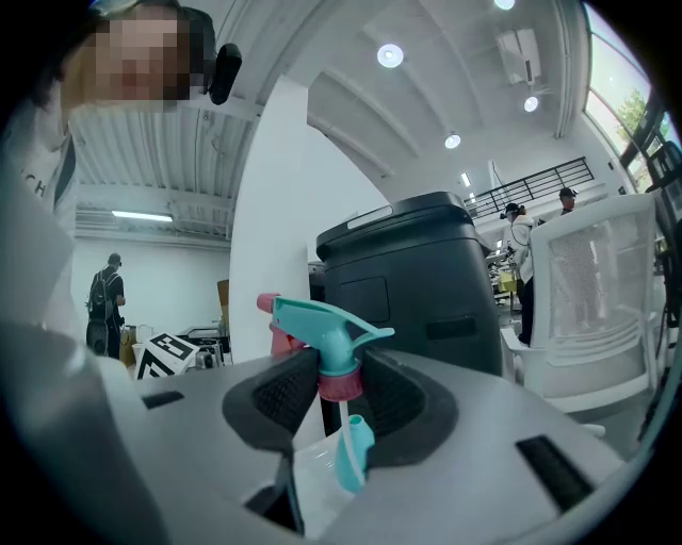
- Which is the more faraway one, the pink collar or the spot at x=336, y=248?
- the spot at x=336, y=248
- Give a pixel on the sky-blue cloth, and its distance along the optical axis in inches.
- sky-blue cloth not found
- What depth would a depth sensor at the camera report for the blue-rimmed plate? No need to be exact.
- not in the image
